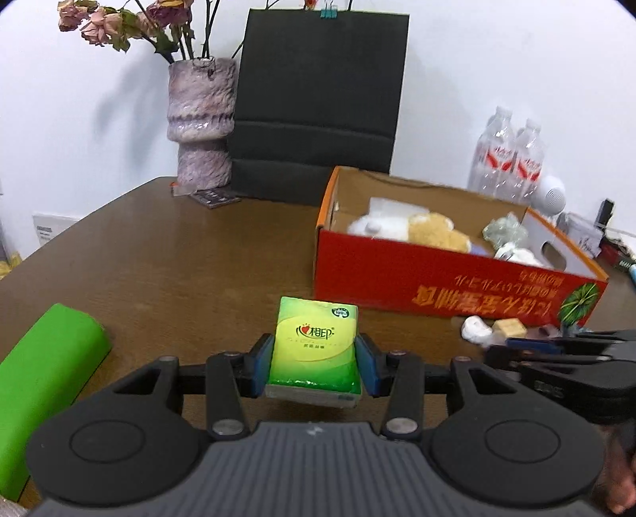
Estimate the distance between the camera and the point at (73, 279). Answer in mm. Leave out the unit. Answer: 246
Is the point at (548, 182) at a shallower depth than the point at (157, 373)? Yes or no? Answer: No.
Compare the depth of the point at (320, 200) and the point at (172, 263). Which is farther? Answer: point at (320, 200)
the point at (86, 317) further from lens than the point at (423, 89)
Yes or no? Answer: No.
Let me check the distance from the point at (320, 200) to the point at (172, 263). Answer in mm. Leave out the unit. Answer: 251
